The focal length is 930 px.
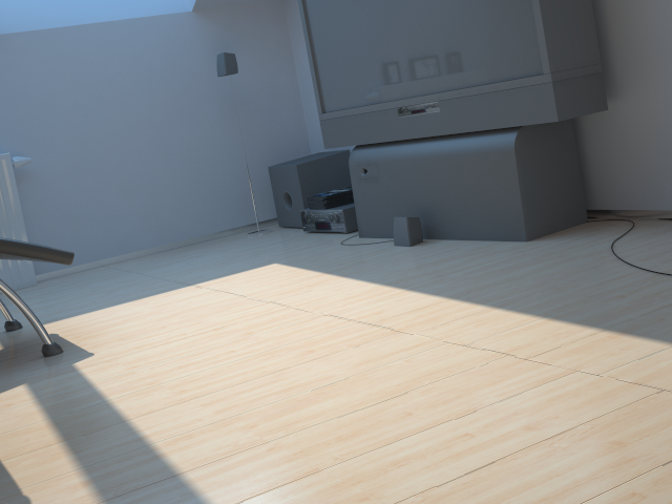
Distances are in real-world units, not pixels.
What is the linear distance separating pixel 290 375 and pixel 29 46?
368 centimetres

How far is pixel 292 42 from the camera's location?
635cm

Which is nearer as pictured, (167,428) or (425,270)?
(167,428)

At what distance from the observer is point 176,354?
10.3 ft

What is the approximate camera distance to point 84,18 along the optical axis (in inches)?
223

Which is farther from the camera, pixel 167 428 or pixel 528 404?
pixel 167 428

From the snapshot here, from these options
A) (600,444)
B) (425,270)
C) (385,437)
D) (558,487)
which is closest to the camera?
(558,487)

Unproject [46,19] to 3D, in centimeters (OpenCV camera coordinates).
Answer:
(-178, -143, 556)

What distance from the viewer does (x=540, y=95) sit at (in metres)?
3.84

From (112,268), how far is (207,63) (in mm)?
1508

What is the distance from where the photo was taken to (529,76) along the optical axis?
388cm

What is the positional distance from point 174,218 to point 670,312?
12.9 feet

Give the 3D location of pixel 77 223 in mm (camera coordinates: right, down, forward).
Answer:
(-1601, -177, 5690)

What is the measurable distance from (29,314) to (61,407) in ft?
2.62

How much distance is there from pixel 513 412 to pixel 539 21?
7.06ft

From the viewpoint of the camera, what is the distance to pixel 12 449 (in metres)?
2.41

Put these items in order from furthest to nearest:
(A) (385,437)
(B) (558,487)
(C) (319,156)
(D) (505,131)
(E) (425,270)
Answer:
(C) (319,156) → (D) (505,131) → (E) (425,270) → (A) (385,437) → (B) (558,487)

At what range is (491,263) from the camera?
3.72m

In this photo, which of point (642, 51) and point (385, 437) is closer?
point (385, 437)

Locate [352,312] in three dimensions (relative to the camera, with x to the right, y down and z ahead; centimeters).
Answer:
(6, 21, 329)

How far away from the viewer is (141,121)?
5.86 metres

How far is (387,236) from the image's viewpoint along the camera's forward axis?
483 centimetres

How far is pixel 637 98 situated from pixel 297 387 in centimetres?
222
